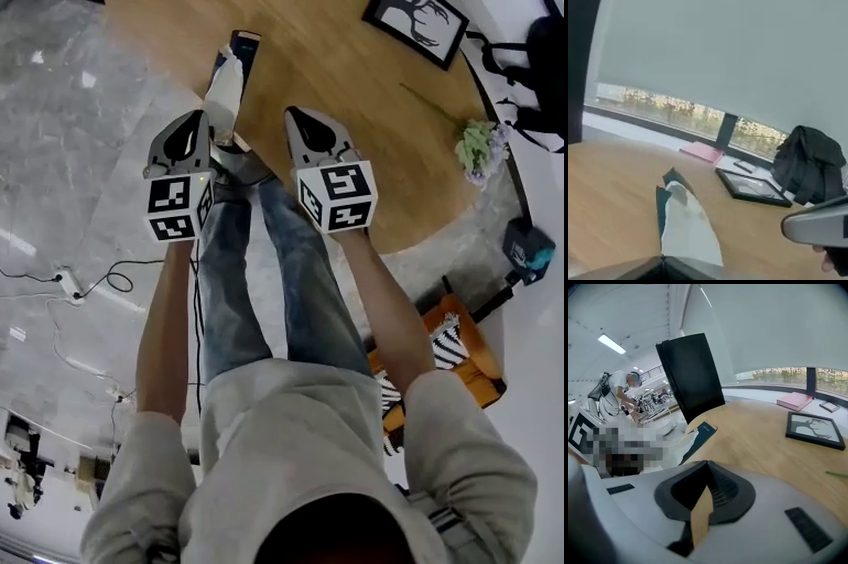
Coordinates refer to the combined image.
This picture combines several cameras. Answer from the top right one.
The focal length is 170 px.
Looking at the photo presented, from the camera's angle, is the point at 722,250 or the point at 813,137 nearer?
the point at 722,250

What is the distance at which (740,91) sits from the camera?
0.91 meters

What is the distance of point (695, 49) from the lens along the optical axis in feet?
2.85

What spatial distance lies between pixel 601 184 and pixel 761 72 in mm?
888

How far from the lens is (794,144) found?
847 mm

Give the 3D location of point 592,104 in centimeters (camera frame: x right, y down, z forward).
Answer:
(-82.6, -30.0, 107.7)

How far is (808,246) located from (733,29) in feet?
3.09

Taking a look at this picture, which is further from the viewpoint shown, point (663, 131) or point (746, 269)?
point (663, 131)

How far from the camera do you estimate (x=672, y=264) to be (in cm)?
8.1

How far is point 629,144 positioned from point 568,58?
351mm

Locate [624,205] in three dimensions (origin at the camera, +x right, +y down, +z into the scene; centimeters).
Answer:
(-13.5, 10.6, 24.2)

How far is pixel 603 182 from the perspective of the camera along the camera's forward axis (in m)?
0.28

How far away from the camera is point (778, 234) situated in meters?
0.32

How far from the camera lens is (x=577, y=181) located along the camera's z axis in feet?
0.81

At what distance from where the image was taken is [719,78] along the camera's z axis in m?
0.90

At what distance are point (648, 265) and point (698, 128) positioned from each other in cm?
105.9

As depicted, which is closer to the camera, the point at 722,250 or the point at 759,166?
the point at 722,250

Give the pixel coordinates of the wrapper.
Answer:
[684, 225]
